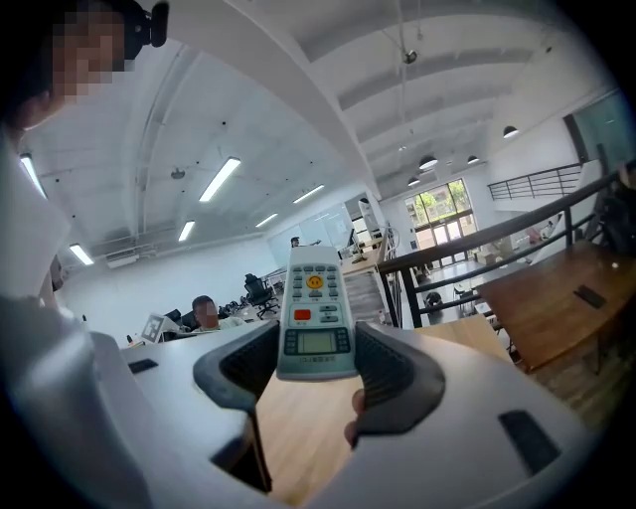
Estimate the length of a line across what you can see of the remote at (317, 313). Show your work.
Actual size ≈ 5.1 cm
Opposite edges: (281, 313), (351, 313)
Size in pixels = 351 - 281 = 70 px
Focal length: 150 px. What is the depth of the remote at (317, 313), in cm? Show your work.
Depth = focal length * actual size / size in pixels = 150 * 5.1 / 70 = 10.9 cm
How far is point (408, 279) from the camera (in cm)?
85.6
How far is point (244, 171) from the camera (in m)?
3.402
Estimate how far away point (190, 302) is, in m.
3.912
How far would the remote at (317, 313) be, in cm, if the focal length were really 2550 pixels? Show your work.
Depth = focal length * actual size / size in pixels = 2550 * 5.1 / 70 = 185.8 cm
